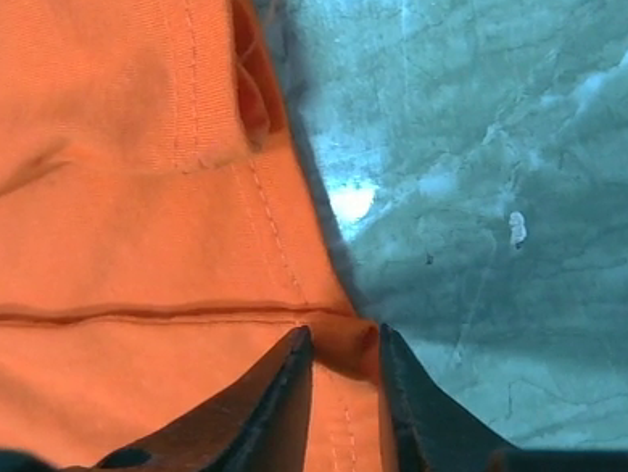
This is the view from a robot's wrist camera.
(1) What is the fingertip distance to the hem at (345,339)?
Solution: 0.008 meters
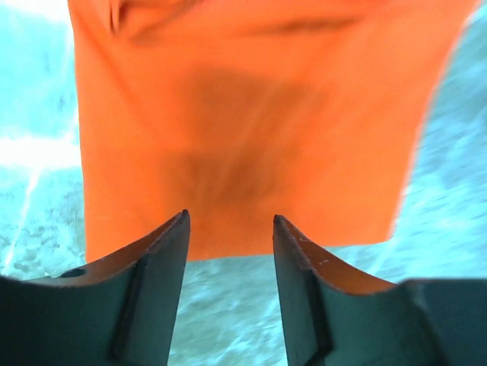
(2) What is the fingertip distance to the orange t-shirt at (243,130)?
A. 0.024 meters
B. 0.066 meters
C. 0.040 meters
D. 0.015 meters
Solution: B. 0.066 meters
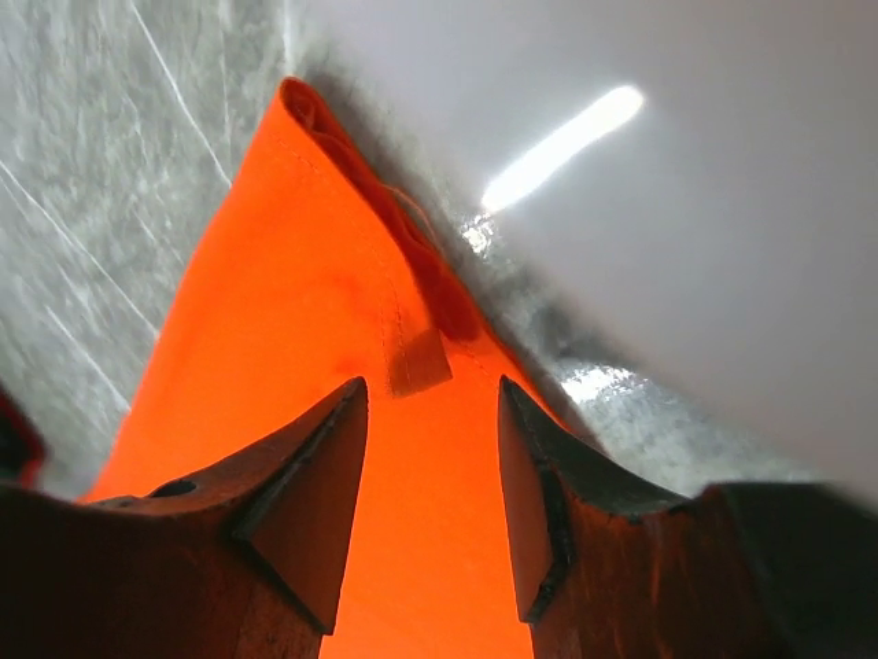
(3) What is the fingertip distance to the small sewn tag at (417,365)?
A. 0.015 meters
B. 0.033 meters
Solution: A. 0.015 meters
